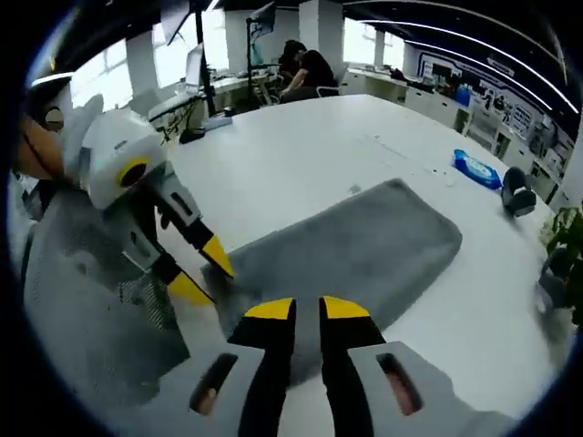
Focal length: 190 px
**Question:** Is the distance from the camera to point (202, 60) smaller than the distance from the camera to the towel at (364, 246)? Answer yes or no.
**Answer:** No

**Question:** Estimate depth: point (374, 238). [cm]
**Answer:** 25.5 centimeters

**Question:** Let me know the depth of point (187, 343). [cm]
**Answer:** 15.5 centimeters

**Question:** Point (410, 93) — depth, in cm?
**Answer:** 200.3 centimeters

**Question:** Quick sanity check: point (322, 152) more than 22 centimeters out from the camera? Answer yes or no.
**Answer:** Yes

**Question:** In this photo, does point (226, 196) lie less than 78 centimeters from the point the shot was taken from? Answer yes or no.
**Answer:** Yes

